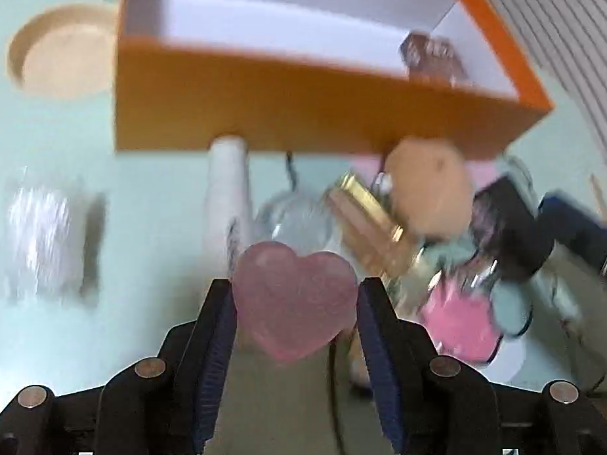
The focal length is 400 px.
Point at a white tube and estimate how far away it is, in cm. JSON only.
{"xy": [227, 193], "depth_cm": 16.8}
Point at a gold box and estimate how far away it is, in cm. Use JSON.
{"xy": [369, 219], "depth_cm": 19.0}
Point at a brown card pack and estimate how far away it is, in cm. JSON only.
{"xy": [431, 56], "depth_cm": 27.3}
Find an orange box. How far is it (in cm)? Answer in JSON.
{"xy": [296, 98], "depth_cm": 16.3}
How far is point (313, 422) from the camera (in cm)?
14.8
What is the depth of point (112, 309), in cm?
13.9
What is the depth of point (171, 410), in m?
0.067
